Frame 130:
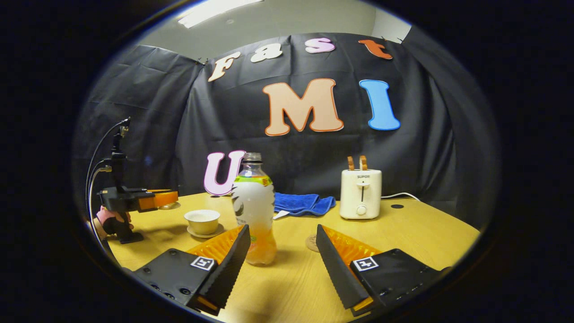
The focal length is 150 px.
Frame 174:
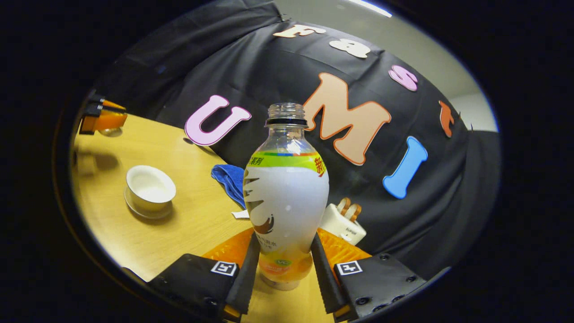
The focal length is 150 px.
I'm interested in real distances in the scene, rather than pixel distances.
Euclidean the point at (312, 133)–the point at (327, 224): 0.40 m.
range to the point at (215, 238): 0.22 m.
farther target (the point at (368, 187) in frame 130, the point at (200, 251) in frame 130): The point at (368, 187) in frame 130.
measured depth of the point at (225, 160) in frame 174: 0.70 m.
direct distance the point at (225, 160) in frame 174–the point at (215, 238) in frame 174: 0.55 m.
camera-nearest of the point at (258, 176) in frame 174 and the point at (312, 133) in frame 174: The point at (258, 176) in frame 174.
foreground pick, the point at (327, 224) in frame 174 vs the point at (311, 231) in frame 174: The point at (311, 231) in frame 174.
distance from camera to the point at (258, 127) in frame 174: 0.65 m.
